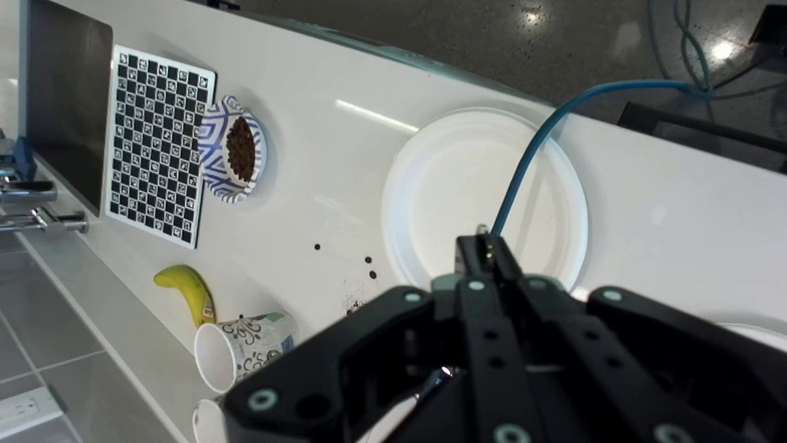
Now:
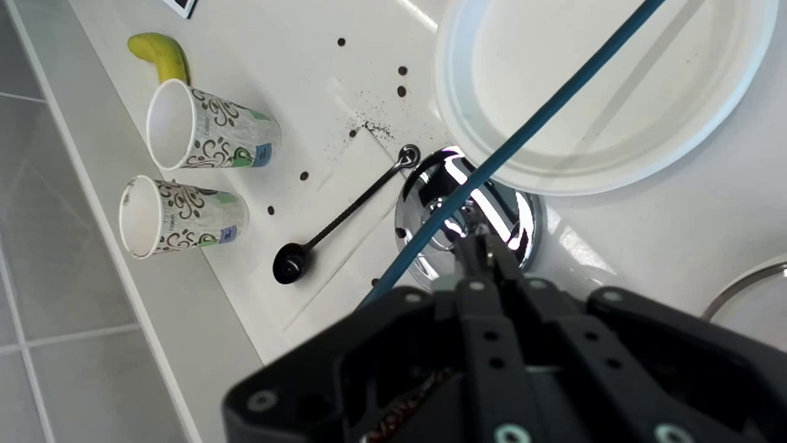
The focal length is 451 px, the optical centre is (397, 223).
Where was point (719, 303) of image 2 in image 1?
hidden
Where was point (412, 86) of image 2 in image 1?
[379, 269]
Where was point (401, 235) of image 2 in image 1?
hidden
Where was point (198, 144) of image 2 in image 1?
[240, 366]
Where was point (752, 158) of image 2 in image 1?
[614, 277]
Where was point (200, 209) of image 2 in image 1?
hidden
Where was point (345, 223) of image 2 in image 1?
hidden
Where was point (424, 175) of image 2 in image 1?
hidden
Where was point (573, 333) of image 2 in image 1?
on the gripper
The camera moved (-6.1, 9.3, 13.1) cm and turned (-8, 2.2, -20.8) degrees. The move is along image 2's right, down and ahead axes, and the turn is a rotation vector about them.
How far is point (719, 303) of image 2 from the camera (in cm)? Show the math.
In image 1: hidden, so can't triangulate
Depth ≈ 26.0 cm
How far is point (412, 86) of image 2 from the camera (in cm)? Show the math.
In image 1: (379, 269)
Lens distortion: small
Corrected for the turn = (379, 269) rotated by (8, -2.2, 20.8) degrees = (358, 195)
Disparity in y = 195 - 86 = 109 px
Pixels from centre = 195 - 223 = -28 px
Depth = (focal length × move down - pixels from centre × move ahead) / disparity = (451 × 9.3 - (-28) × 13.1) / 109 = (4194.3 - (-366.8)) / 109 = 4561.1 / 109 = 41.8 cm
